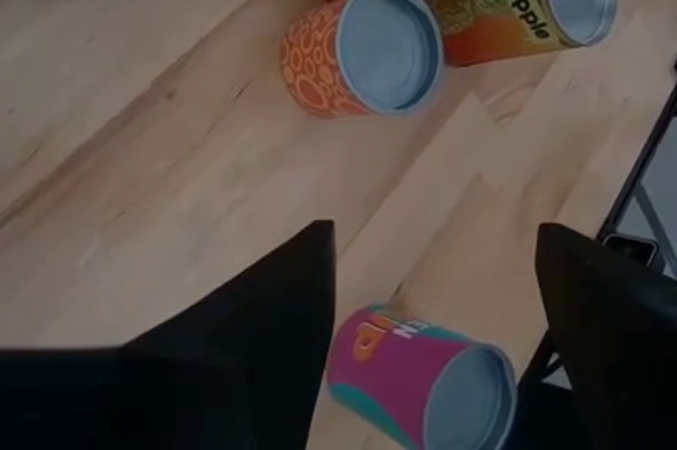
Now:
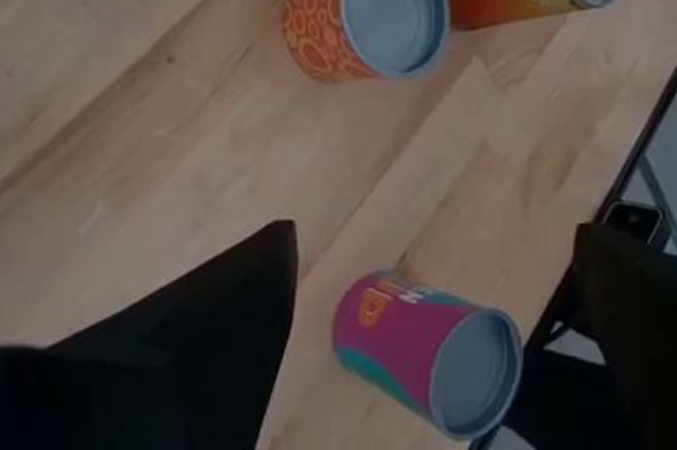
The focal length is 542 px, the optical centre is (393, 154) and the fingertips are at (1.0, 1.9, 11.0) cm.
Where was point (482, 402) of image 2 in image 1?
[477, 439]
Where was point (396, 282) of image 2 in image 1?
[390, 316]
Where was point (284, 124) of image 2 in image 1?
[281, 157]
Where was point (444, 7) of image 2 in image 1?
[438, 45]
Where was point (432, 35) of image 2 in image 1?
[426, 72]
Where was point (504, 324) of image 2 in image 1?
[498, 358]
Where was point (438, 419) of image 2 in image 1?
out of view
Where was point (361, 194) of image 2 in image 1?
[356, 226]
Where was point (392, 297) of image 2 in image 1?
[386, 331]
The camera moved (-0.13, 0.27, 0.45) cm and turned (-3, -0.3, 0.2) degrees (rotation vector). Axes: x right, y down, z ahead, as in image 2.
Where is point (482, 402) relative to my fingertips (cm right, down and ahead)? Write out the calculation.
In image 1: (477, 439)
Lens distortion: small
With the camera's turn undone = (477, 439) rotated by (3, 0.3, -0.2) degrees = (479, 404)
Disparity in x = 479 - 482 = -3 px, too small to triangulate
Estimated depth ~ 27.1 cm
Right of the camera = (x - centre x) * depth / focal length = (482 - 393) * 27.1 / 542 = 4.5 cm
Down from the camera = (y - centre y) * depth / focal length = (402 - 154) * 27.1 / 542 = 12.4 cm
From the fingertips = (right, down, depth) - fingertips = (4.5, 12.4, 27.1) - (1.0, 1.9, 11.0) = (3.5, 10.5, 16.1) cm
Between the fingers? no
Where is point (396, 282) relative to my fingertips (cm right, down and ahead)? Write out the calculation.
In image 1: (390, 316)
Lens distortion: small
With the camera's turn undone = (390, 316) rotated by (3, 0.3, -0.2) degrees = (393, 286)
Disparity in y = 286 - 282 = 4 px, too small to triangulate
Estimated depth ~ 30.6 cm
Right of the camera = (x - centre x) * depth / focal length = (396 - 393) * 30.6 / 542 = 0.2 cm
Down from the camera = (y - centre y) * depth / focal length = (282 - 154) * 30.6 / 542 = 7.2 cm
From the fingertips = (right, down, depth) - fingertips = (0.2, 7.2, 30.6) - (1.0, 1.9, 11.0) = (-0.8, 5.3, 19.6) cm
Between the fingers? no
